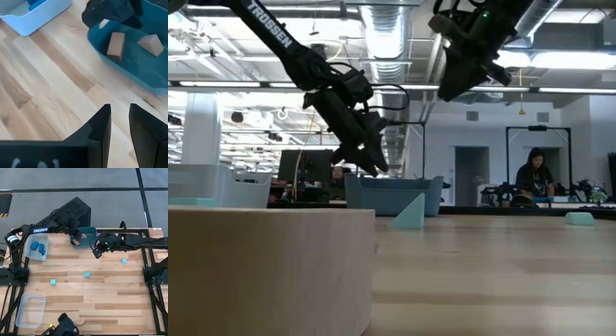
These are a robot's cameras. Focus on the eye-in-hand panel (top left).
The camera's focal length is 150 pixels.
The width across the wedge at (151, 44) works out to 1.4 inches.
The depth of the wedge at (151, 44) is 13.3 inches.
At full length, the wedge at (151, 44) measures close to 2.2 inches.
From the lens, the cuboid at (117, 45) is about 13.3 inches away.
